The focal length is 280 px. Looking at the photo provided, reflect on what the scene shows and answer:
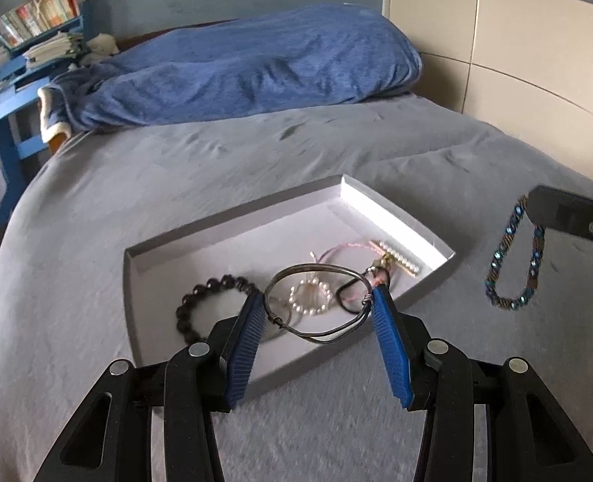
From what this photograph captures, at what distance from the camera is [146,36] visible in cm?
106.2

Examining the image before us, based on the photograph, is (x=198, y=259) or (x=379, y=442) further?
(x=198, y=259)

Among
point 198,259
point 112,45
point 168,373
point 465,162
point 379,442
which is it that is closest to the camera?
point 168,373

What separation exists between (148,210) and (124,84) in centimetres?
62.9

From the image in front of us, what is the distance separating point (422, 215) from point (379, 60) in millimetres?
747

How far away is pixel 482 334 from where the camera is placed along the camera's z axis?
0.689 ft

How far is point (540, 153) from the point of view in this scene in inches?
20.58

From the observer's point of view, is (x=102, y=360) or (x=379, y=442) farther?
(x=102, y=360)

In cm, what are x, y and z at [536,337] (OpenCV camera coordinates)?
(23.5, 10.2, 19.2)

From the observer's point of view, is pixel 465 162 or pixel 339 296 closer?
pixel 339 296

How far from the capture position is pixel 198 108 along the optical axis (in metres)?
0.771

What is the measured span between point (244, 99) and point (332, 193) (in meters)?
0.612

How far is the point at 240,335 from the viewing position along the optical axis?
0.090 meters

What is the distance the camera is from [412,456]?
0.142 m

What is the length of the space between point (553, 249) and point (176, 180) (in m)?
0.610

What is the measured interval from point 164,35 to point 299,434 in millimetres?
1279

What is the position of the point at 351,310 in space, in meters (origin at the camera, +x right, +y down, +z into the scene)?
(0.048, 0.062, 0.243)

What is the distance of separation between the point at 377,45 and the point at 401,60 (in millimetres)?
101

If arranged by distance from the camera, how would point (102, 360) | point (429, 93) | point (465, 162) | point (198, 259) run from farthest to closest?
point (429, 93)
point (465, 162)
point (198, 259)
point (102, 360)

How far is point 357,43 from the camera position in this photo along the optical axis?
2.640ft

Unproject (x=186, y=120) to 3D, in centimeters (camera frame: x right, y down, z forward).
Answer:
(-34.7, -36.5, 76.9)

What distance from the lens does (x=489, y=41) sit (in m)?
0.894

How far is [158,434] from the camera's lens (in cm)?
15.8
